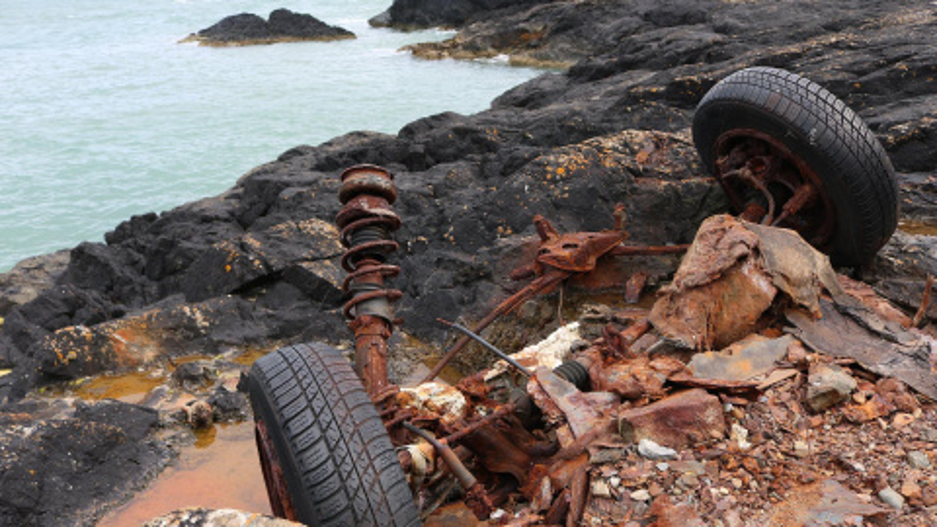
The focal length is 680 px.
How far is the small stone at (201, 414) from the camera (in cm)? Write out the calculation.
Opposite edges: (186, 414), (215, 414)
Actual span ~ 19.2 cm
Apparent span = 215 - 186 = 29 px
Depth = focal length * actual span / apparent span = 680 * 19.2 / 29 = 450.2 cm
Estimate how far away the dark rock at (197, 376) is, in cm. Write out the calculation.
Opposite edges: (172, 374), (217, 374)
Actual span ~ 33.6 cm
Apparent span = 217 - 172 = 45 px
Depth = focal length * actual span / apparent span = 680 * 33.6 / 45 = 507.7 cm
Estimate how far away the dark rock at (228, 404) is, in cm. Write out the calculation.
Opposite edges: (208, 402), (248, 402)
Actual span ~ 27.1 cm
Apparent span = 248 - 208 = 40 px
Depth = focal length * actual span / apparent span = 680 * 27.1 / 40 = 460.7 cm
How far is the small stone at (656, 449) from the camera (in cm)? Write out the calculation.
Opposite edges: (638, 442), (676, 457)
Actual span ~ 15.4 cm
Apparent span = sqrt((676 - 638)**2 + (457 - 442)**2) = 41 px
Depth = focal length * actual span / apparent span = 680 * 15.4 / 41 = 255.4 cm
